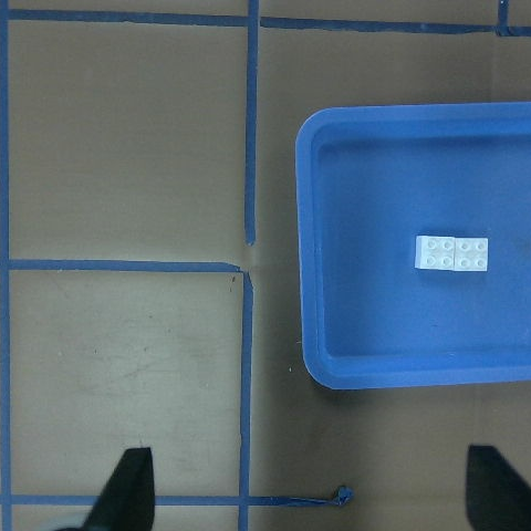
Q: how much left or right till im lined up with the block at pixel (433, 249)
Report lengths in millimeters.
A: Looks like 141 mm to the right.
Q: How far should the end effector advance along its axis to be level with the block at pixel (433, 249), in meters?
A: Still 0.346 m.
